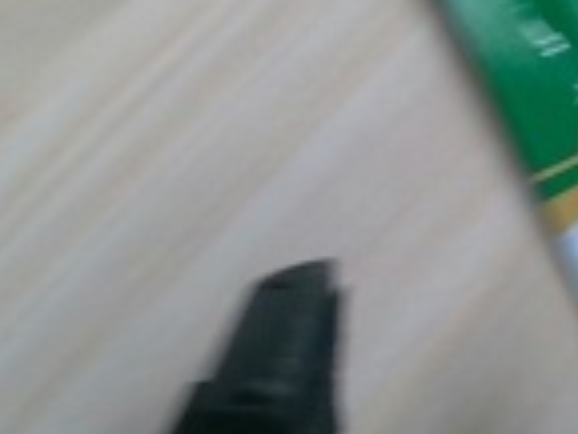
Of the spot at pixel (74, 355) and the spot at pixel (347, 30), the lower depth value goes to the spot at pixel (74, 355).
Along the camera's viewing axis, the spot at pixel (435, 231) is 17 centimetres out.
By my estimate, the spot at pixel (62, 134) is 18 centimetres from the camera.
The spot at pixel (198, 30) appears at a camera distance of 19 centimetres.
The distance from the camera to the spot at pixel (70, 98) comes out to 18 centimetres.
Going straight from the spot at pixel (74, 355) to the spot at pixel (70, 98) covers 6 centimetres.
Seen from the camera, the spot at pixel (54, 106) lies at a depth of 18 centimetres.
